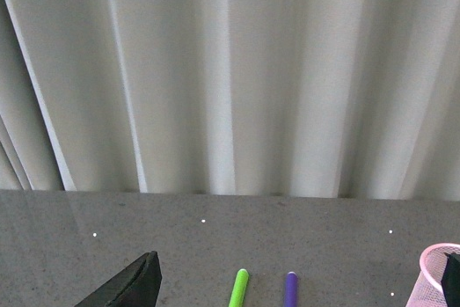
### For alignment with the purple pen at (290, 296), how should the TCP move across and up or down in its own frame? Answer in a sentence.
The alignment correction needed for the purple pen at (290, 296) in the gripper's own frame is 2.1 cm right and 26.2 cm down.

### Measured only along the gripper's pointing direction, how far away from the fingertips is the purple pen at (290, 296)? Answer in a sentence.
Counting only the direction the gripper points, the purple pen at (290, 296) is ahead of the jaw tips by 23.9 cm.

